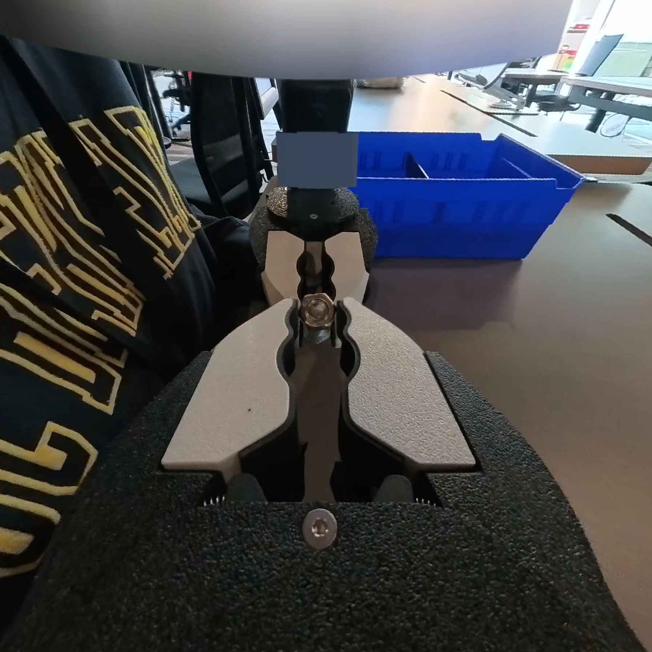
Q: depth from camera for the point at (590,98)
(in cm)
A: 217.0 cm from the camera.
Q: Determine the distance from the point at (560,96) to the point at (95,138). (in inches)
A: They're about 197.3 in apart.
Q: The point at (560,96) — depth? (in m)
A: Somewhere near 3.432 m.
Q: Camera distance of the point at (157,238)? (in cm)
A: Somewhere near 17.1 cm.
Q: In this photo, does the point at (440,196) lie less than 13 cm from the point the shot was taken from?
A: no
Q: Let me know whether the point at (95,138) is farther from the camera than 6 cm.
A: yes
